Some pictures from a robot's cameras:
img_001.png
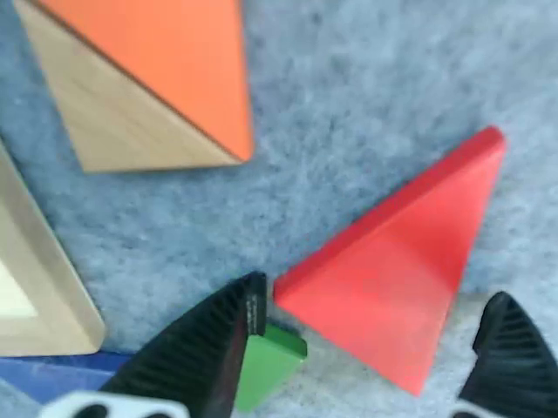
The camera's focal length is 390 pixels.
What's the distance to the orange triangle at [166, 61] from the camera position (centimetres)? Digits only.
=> 7.1
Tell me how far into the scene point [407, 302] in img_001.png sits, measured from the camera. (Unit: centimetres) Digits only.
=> 10.8
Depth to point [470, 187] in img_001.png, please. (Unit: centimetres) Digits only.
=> 8.5
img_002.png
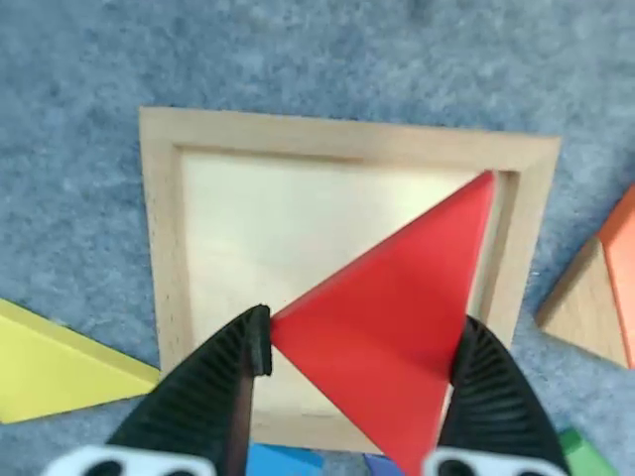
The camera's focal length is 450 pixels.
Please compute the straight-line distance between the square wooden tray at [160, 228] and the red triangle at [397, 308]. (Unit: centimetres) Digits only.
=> 8.2
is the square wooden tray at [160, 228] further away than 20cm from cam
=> no
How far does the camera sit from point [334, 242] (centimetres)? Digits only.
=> 14.9
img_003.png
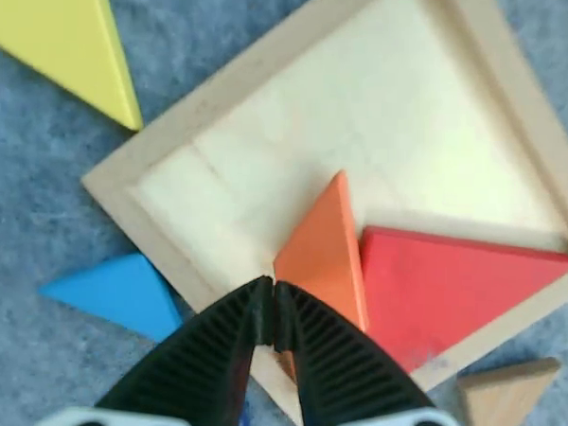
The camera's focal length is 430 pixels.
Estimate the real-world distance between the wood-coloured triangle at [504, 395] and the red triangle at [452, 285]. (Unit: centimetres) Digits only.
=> 4.7
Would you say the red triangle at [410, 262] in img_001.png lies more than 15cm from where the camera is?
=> no
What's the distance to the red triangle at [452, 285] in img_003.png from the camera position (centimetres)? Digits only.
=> 13.2
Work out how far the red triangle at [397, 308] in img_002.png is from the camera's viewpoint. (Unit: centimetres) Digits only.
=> 10.5
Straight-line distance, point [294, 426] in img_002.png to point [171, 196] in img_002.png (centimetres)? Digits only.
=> 9.6
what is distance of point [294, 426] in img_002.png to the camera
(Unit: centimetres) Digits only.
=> 16.9
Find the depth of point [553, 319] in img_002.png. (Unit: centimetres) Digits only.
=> 14.8
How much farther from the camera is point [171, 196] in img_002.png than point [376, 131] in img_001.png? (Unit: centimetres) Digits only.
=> 5.4
